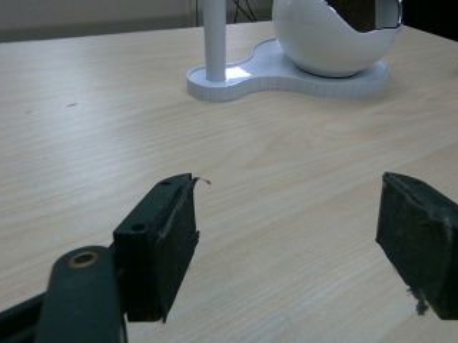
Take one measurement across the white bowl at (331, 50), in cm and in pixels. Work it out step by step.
True size ≈ 11.8 cm
Edge pixels: (276, 38), (394, 38)
Size in pixels = 394 - 276 = 118 px
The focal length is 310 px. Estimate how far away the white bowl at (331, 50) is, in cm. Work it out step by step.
Distance = focal length × true size / size in pixels = 310 × 11.8 / 118 = 31.0 cm
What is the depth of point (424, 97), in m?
0.354
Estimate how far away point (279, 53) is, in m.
0.384
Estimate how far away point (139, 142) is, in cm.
24.1
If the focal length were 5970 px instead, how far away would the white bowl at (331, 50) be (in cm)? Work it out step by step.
Distance = focal length × true size / size in pixels = 5970 × 11.8 / 118 = 597.0 cm
